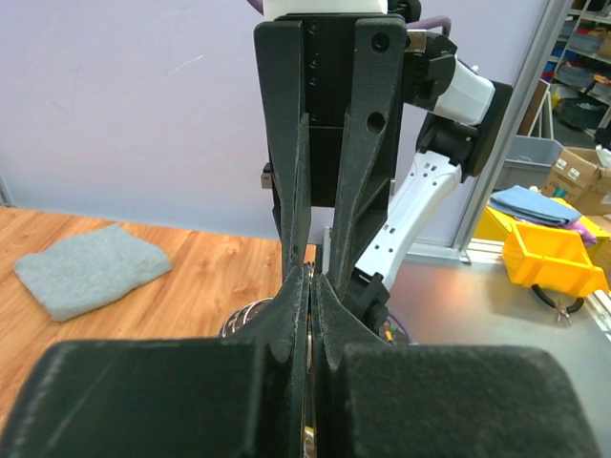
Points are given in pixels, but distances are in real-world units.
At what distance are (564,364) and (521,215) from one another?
0.692 metres

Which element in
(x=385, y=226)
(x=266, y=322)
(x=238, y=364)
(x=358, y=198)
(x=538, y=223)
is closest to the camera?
(x=238, y=364)

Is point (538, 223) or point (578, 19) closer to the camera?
point (538, 223)

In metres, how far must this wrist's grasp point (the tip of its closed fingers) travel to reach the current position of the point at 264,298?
0.504

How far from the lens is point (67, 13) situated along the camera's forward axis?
61.4 cm

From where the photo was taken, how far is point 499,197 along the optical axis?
48.54 inches

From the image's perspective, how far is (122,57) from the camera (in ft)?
2.127

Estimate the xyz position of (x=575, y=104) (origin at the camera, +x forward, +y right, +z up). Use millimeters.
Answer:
(4483, 3211, 1559)

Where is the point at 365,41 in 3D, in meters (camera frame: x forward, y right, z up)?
(0.156, 0.023, 0.080)

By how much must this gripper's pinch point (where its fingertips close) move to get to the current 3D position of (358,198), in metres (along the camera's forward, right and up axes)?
(0.013, 0.021, 0.033)

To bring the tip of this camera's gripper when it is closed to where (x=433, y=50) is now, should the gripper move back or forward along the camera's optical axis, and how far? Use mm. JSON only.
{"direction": "forward", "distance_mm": 133}

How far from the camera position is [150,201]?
31.96 inches

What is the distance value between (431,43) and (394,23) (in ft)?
0.491

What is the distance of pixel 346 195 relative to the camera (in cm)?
16.1

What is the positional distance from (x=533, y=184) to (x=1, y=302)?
2.138m

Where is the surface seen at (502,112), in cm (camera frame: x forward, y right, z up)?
(47.2, 24.4, 15.4)

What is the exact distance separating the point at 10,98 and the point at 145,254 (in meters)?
0.404

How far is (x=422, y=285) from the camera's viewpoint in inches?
28.01

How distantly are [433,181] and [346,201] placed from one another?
14.50 inches

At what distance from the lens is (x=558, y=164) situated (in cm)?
145.7

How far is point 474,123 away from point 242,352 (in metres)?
0.507

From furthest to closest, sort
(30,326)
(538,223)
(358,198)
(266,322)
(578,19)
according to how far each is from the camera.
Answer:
(578,19) → (538,223) → (30,326) → (358,198) → (266,322)

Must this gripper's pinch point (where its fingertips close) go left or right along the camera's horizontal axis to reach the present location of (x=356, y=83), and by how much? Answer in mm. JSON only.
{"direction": "right", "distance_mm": 20}

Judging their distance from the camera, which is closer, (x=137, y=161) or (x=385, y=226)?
(x=385, y=226)

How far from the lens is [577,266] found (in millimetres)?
681

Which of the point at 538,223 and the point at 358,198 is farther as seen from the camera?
the point at 538,223

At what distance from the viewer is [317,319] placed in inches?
3.70
